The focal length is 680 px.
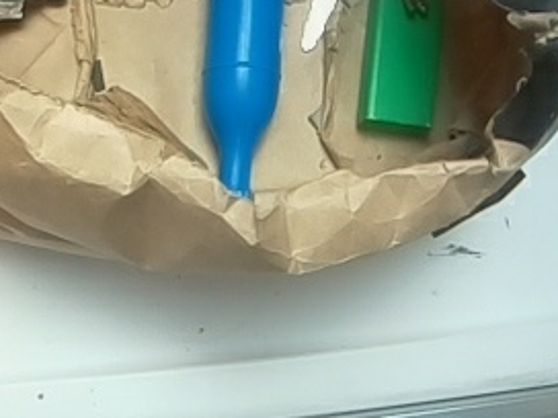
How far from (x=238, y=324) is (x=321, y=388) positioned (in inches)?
1.76

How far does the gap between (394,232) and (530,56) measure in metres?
0.063

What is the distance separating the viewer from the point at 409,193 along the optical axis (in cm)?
20.3

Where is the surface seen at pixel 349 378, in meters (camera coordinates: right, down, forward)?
(0.031, 0.073, 0.303)

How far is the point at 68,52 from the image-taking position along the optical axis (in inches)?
11.72

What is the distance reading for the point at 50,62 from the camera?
296 millimetres

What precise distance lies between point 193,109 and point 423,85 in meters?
0.099

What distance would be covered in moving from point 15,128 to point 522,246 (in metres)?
0.240

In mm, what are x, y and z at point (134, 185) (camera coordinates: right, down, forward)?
(-37, -7, 177)

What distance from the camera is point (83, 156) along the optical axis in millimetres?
175

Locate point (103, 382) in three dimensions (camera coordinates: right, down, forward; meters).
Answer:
(-0.073, 0.074, 0.281)

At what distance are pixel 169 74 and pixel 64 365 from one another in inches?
5.46

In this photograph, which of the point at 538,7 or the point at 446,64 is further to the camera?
the point at 446,64

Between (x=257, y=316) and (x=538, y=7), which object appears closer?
(x=538, y=7)

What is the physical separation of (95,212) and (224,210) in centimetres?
3.7

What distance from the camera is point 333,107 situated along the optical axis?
12.43 inches

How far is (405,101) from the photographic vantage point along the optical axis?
1.008 feet

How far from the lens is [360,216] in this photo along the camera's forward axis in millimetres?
199

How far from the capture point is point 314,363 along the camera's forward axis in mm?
301

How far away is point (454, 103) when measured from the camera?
309mm
